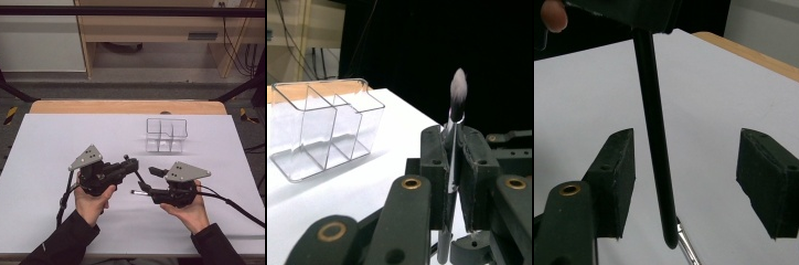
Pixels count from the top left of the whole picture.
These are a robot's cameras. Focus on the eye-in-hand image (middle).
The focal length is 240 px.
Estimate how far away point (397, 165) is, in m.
0.37
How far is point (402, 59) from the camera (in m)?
1.30
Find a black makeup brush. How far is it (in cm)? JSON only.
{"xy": [458, 91], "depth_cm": 8.1}
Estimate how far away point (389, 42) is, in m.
1.32
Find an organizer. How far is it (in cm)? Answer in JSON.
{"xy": [323, 127], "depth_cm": 26.7}
